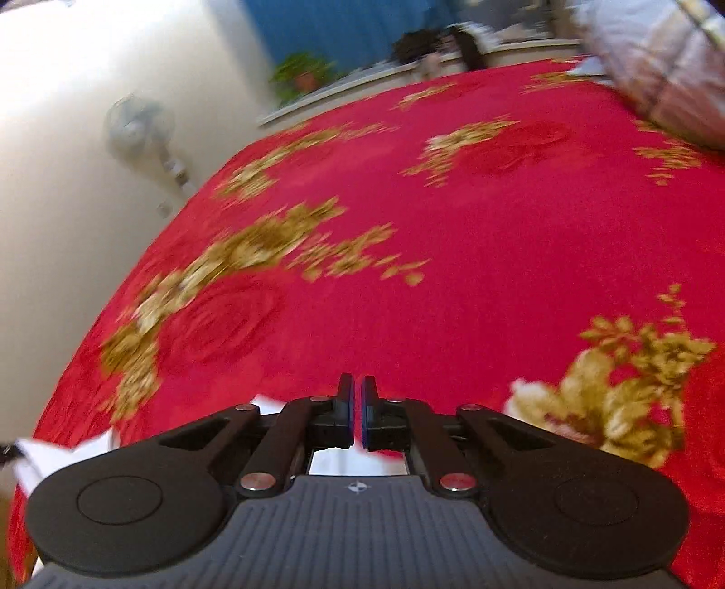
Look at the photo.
**Would the potted plant @ (x=304, y=75) be farther from the viewpoint than the spot at (x=376, y=219)?**
yes

**In this image, is the spot at (x=244, y=313) over 90 centimetres away from the camera?**
no

**the pedestal fan @ (x=138, y=127) further than 60 centimetres from cam**
yes

**What's the distance to the spot at (x=554, y=246) from the camera position? Measure in cm.**
approx. 30.4 centimetres

**Tell me the distance between the camera and the spot at (x=436, y=142). Measure in cm.**
approx. 62.0 centimetres

**What's the depth of the spot at (x=529, y=370) in this frame? Measure in cm.**
approx. 22.5 centimetres

**For this image, determine the depth of the spot at (x=372, y=307). Measure in cm.**
approx. 33.6 centimetres

**Find the depth of the spot at (x=293, y=137). Measure in cm.**
approx. 114.2 centimetres

